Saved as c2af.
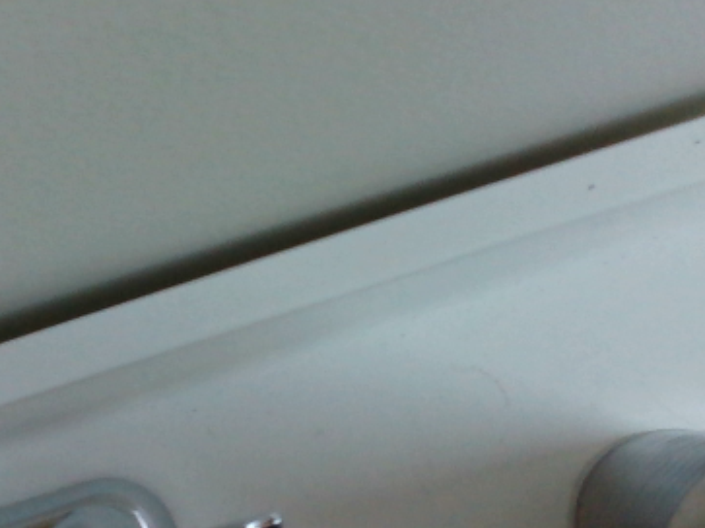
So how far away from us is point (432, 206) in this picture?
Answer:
Roughly 31.6cm.
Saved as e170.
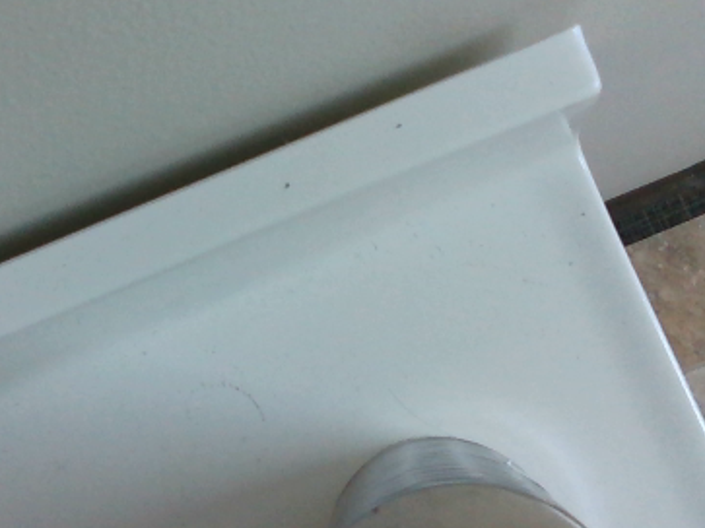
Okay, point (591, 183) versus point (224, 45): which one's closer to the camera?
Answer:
Point (224, 45).
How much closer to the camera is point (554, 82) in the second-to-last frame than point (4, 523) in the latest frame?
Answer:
4.6cm.
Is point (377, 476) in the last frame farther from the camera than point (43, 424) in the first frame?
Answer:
No.
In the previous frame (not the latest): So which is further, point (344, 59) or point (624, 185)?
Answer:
Point (624, 185).
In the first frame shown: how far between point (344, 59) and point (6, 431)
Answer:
Roughly 19.1cm.
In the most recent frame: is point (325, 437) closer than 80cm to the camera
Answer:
Yes.
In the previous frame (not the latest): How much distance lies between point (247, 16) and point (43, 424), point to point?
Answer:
Roughly 20.3cm.
